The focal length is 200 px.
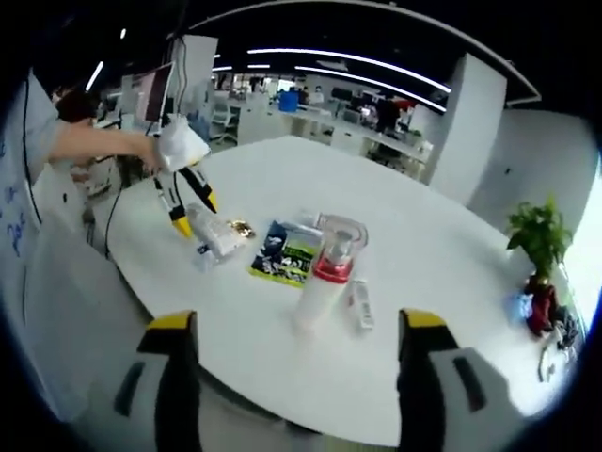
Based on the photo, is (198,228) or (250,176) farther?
(250,176)

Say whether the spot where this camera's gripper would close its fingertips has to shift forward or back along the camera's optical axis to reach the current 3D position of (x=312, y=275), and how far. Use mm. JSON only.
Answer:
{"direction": "forward", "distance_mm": 55}

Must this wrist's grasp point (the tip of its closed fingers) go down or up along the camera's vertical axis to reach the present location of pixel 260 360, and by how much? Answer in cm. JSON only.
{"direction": "down", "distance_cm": 11.2}

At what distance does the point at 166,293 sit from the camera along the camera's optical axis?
9.43 inches

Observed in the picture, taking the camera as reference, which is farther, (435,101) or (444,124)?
(435,101)

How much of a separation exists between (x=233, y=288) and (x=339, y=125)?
2561 mm

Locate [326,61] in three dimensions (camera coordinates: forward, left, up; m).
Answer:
(3.896, -0.745, 4.350)

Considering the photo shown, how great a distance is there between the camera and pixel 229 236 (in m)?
0.339

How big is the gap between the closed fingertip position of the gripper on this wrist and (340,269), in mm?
54

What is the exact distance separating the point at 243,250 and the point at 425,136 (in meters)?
5.594

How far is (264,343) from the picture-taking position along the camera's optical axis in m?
0.220

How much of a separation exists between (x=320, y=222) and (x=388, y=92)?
214.61 inches

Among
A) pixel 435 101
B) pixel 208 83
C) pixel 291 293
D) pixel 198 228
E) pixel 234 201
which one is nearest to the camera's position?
pixel 291 293

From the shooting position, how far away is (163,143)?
21.7cm

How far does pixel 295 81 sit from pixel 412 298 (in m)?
5.769

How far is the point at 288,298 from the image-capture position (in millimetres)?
285

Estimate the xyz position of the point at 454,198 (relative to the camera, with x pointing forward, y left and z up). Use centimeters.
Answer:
(209.8, -216.4, 37.1)

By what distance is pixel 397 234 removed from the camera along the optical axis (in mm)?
477

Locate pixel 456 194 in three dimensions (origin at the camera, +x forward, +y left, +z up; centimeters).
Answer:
(206.2, -217.6, 42.1)

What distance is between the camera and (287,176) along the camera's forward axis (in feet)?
2.093

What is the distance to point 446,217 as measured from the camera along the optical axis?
658 mm

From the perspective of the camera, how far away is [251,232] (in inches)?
15.29

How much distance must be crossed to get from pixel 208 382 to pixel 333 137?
2528 mm

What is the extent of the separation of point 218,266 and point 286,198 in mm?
277

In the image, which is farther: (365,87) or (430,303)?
(365,87)

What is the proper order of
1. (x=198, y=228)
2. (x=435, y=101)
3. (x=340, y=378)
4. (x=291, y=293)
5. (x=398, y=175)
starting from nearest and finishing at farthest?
(x=340, y=378), (x=291, y=293), (x=198, y=228), (x=398, y=175), (x=435, y=101)

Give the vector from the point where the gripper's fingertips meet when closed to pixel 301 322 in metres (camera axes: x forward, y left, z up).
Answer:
(0.111, 0.008, -0.073)
